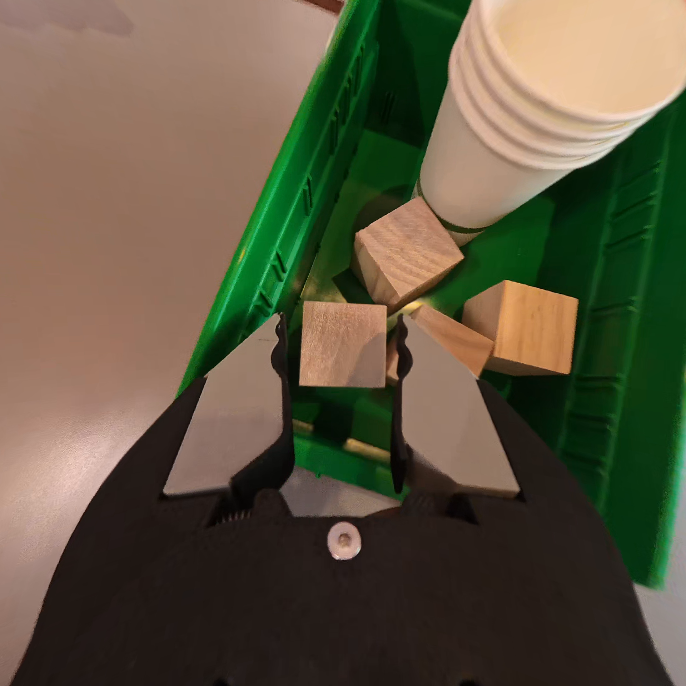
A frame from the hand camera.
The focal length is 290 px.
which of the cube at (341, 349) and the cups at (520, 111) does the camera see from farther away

the cube

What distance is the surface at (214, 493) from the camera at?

6.1 centimetres

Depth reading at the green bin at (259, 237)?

13.0 centimetres

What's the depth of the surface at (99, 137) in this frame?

23.0 centimetres

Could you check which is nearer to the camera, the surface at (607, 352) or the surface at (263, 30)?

the surface at (607, 352)

